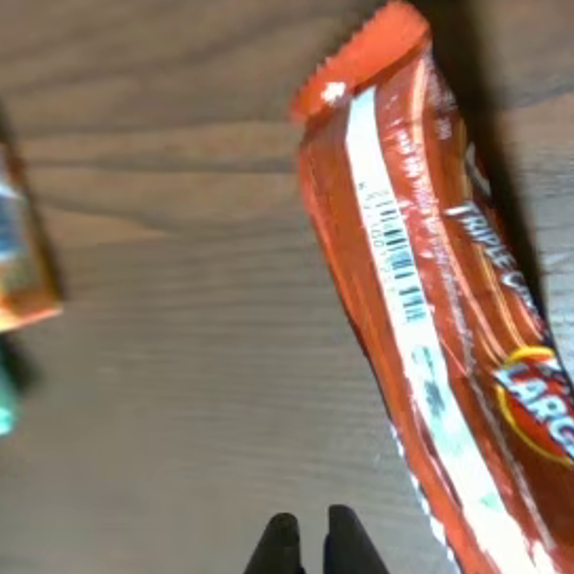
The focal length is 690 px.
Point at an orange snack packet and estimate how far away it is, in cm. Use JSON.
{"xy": [452, 330], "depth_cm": 15.4}
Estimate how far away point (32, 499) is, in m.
0.369
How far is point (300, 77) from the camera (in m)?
0.183
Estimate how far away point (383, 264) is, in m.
0.156
